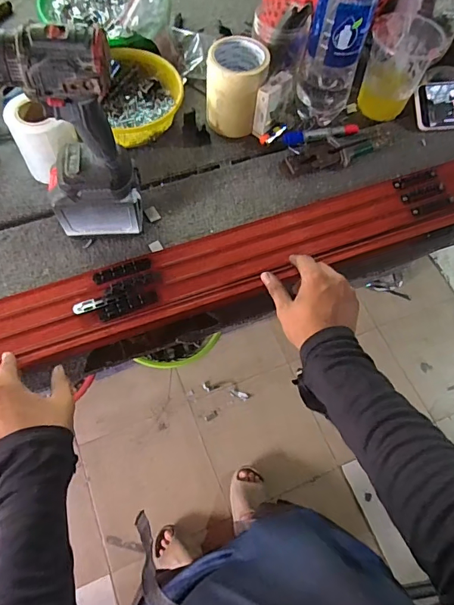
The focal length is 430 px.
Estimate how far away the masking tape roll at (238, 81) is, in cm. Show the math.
Edges: (245, 36), (222, 136)
Physical size ≈ 16.9 cm
Size in the image = sqrt((245 - 222)^2 + (136 - 36)^2) = 103 px
Distance = focal length * physical size / size in the image = 430 * 16.9 / 103 = 70.6 cm
